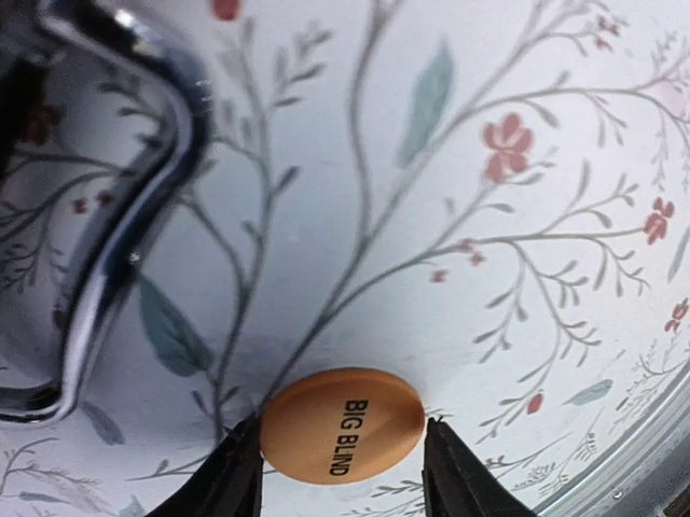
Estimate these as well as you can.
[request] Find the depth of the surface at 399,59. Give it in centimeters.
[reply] about 6.5 cm
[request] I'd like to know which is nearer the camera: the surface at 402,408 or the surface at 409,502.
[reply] the surface at 402,408
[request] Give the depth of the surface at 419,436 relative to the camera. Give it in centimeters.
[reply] about 10.0 cm
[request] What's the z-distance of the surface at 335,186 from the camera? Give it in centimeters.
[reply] about 7.2 cm
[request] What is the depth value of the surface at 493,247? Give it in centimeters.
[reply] about 8.4 cm
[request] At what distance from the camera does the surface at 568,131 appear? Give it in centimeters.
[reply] about 7.6 cm
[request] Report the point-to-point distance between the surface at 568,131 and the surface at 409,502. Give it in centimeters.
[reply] about 14.2 cm
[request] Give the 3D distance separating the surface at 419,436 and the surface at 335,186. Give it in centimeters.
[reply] about 7.8 cm
